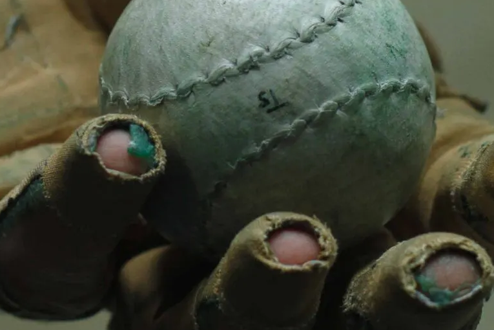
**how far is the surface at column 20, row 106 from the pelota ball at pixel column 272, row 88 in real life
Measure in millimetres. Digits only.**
70

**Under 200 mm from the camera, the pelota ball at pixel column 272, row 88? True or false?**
false

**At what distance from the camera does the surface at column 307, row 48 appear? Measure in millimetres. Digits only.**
323

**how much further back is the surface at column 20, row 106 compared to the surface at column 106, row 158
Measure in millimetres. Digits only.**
62

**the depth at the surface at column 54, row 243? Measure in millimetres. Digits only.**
330

